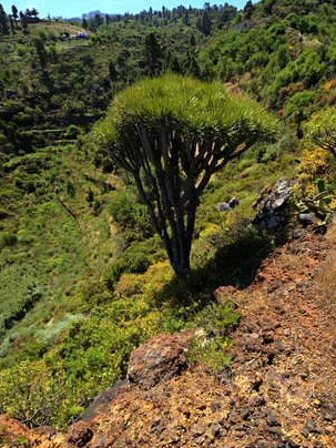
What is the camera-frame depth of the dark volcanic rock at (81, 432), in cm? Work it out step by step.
Opposite edges: (80, 420), (80, 447)
Physical size across the line of sight ≈ 30.7 cm
Size in the image = 447 - 420 = 27 px
Focal length ≈ 290 px
Depth = focal length × physical size / size in the image = 290 × 30.7 / 27 = 329.7 cm
